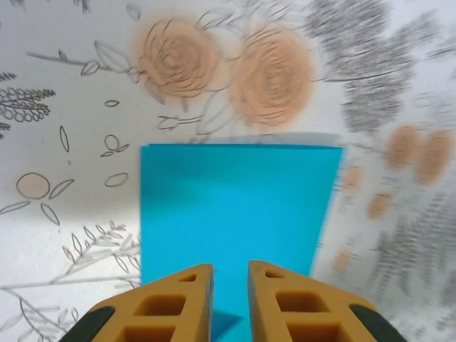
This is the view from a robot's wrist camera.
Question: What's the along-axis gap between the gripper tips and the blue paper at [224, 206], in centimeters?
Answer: 3.8cm.

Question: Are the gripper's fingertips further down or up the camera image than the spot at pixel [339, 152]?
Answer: Down.

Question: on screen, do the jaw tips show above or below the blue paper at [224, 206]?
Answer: Below.

